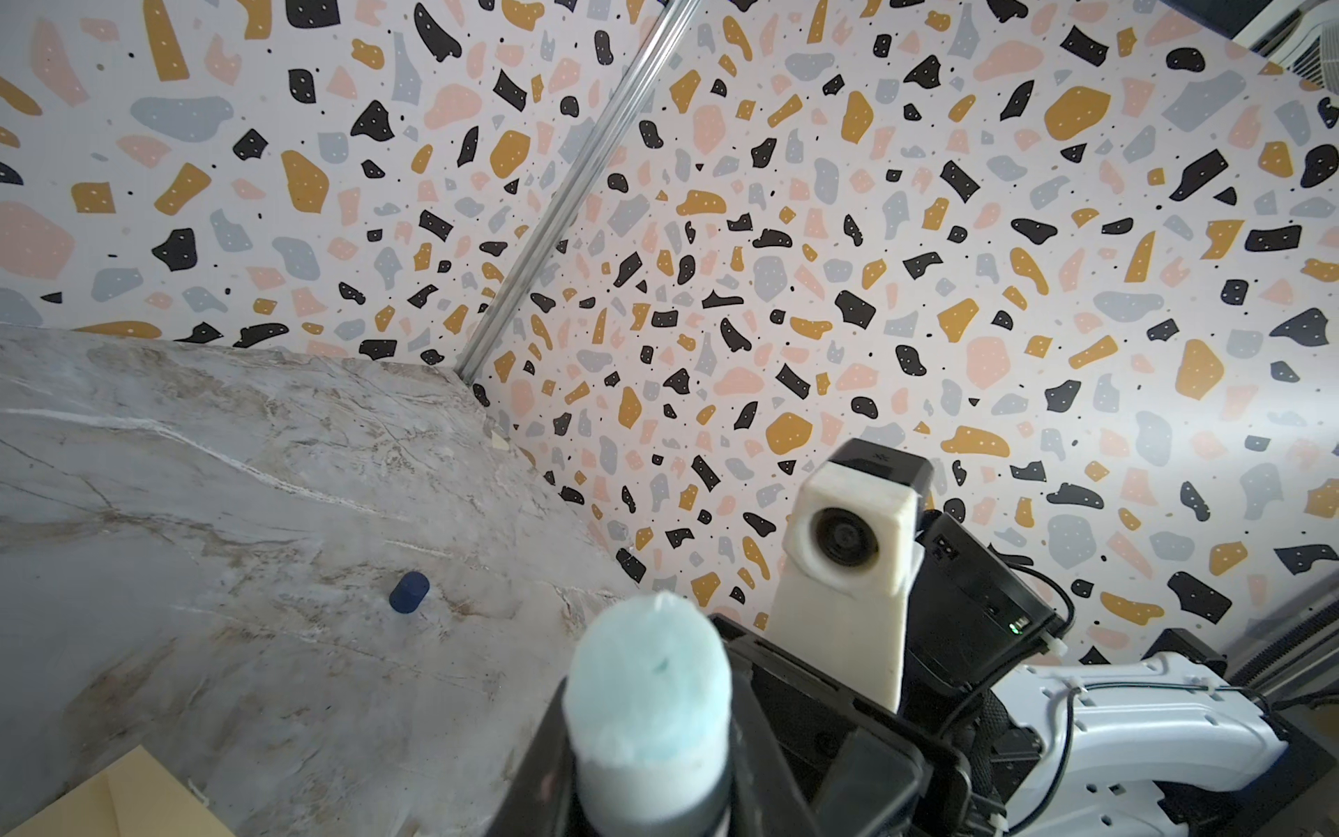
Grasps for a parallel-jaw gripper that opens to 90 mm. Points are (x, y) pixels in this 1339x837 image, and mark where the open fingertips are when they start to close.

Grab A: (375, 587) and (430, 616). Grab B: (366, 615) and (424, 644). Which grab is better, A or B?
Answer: A

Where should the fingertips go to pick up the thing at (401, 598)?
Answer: [[382, 583], [429, 610]]

